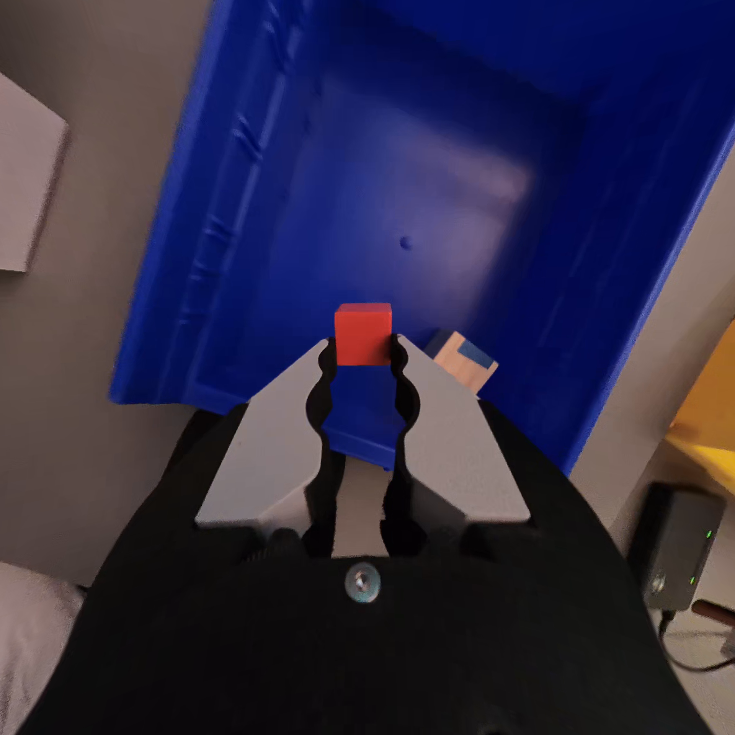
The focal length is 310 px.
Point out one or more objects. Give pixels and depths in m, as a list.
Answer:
- black power brick (676,549): 0.297 m
- white box (28,179): 0.192 m
- blue bin (246,238): 0.185 m
- red cube (363,338): 0.140 m

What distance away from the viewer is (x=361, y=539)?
266 mm

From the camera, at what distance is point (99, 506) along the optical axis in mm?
250

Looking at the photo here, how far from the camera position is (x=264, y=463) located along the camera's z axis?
0.07 m

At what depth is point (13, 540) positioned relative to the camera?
25.0cm

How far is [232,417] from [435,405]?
6.0 cm

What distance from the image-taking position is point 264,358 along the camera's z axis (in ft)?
0.77

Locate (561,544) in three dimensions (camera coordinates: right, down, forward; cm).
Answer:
(3.7, 3.4, 5.9)

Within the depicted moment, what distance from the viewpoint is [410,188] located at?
22.0 centimetres

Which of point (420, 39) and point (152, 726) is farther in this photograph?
point (420, 39)

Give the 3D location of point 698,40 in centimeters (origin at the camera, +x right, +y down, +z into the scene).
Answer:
(17.2, -17.0, 16.0)

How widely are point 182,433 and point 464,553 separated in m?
0.24

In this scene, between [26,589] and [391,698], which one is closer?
[391,698]

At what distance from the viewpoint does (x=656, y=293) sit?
140mm

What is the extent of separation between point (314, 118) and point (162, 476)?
0.953 feet

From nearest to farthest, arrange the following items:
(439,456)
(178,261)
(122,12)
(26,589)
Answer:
1. (439,456)
2. (178,261)
3. (122,12)
4. (26,589)

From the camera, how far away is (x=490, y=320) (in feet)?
0.79

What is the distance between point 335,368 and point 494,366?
11.9 cm
